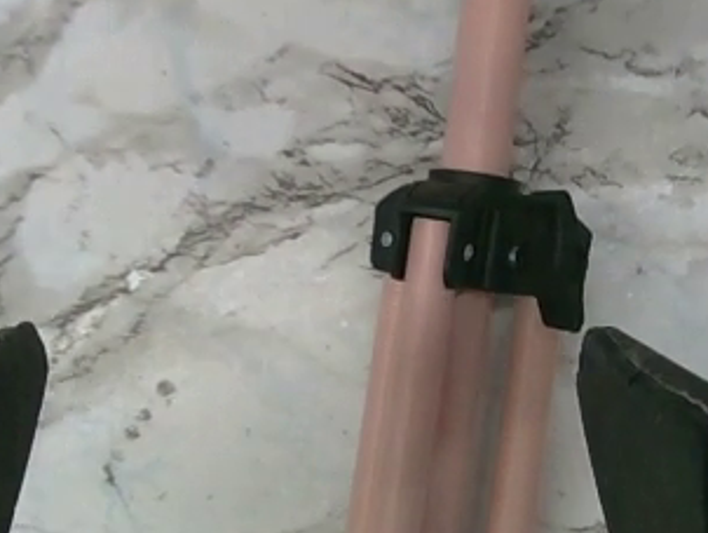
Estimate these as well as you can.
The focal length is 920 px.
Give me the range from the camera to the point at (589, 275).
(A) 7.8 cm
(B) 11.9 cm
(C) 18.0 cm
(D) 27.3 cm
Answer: (D) 27.3 cm
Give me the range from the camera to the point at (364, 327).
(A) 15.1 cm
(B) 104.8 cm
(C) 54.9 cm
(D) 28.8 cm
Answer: (D) 28.8 cm
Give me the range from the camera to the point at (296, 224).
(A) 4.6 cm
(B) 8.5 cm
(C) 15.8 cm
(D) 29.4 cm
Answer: (D) 29.4 cm
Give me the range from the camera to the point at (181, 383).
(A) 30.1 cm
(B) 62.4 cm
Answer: (A) 30.1 cm
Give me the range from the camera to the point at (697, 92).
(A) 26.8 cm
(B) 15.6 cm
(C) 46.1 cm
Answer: (A) 26.8 cm
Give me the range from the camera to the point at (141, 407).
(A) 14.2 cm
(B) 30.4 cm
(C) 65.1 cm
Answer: (B) 30.4 cm
